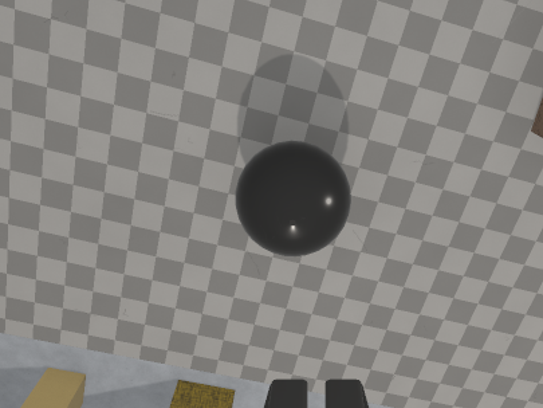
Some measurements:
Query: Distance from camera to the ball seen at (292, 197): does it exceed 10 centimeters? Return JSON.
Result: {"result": true}
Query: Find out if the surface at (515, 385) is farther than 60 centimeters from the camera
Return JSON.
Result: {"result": false}
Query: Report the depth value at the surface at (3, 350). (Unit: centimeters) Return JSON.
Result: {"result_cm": 152.1}
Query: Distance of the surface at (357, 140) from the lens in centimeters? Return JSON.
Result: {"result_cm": 25.7}
